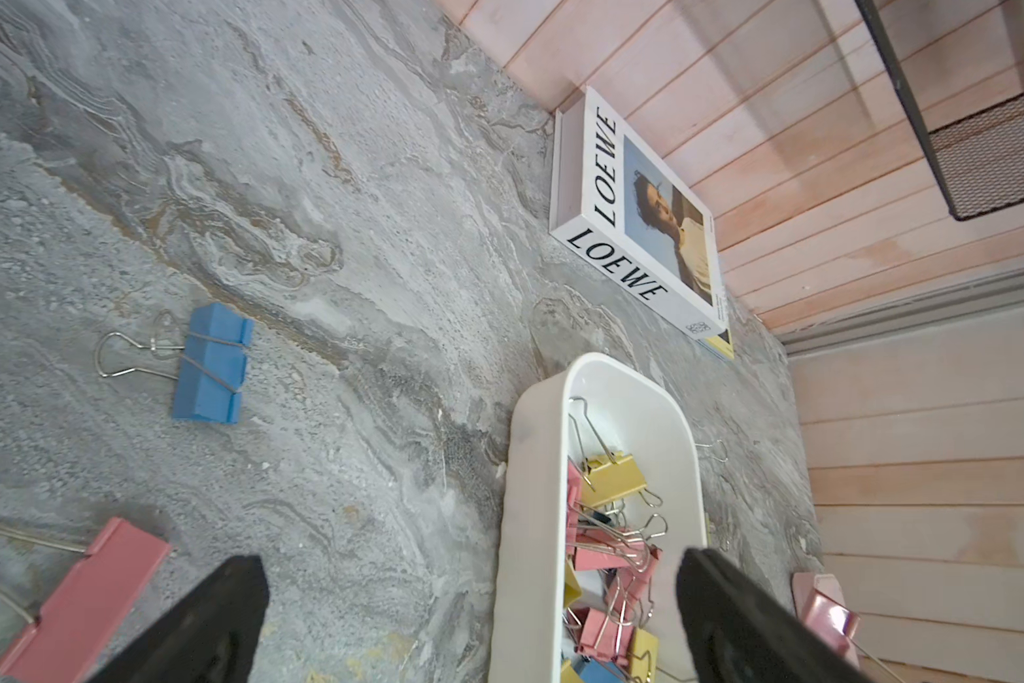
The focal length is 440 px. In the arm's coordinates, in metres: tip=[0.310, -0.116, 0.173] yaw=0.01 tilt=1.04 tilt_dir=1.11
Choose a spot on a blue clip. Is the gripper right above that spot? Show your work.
Blue clip: pixel (210, 365)
Where the gripper would land: (267, 543)
Error right in the picture ≈ -0.042 m
Error up in the picture ≈ 0.070 m
Picture right, in the arm's axes = (cos(yaw), sin(yaw)) = (cos(0.01), sin(0.01)) = (1.000, 0.010)
Picture up, in the arm's axes = (-sin(yaw), cos(yaw)) = (-0.010, 1.000)
Move = error right × picture right + error up × picture up = -0.042 × (1.000, 0.010) + 0.070 × (-0.010, 1.000) = (-0.043, 0.070) m
Target = tip + move = (0.310, -0.116) + (-0.043, 0.070) = (0.267, -0.046) m
Length of the move = √((-0.043)² + 0.070²) = 0.082 m
Lined up (within 0.02 m)? 0.082 ≥ 0.02, so no
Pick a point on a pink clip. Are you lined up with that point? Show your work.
Pink clip: pixel (85, 604)
Where the gripper would land: (267, 543)
Error right in the picture ≈ -0.064 m
Error up in the picture ≈ -0.017 m
Picture right, in the arm's axes = (cos(yaw), sin(yaw)) = (cos(0.01), sin(0.01)) = (1.000, 0.010)
Picture up, in the arm's axes = (-sin(yaw), cos(yaw)) = (-0.010, 1.000)
Move = error right × picture right + error up × picture up = -0.064 × (1.000, 0.010) + (-0.017) × (-0.010, 1.000) = (-0.064, -0.018) m
Target = tip + move = (0.310, -0.116) + (-0.064, -0.018) = (0.246, -0.134) m
Length of the move = √((-0.064)² + (-0.018)²) = 0.066 m
Lined up (within 0.02 m)? 0.066 ≥ 0.02, so no
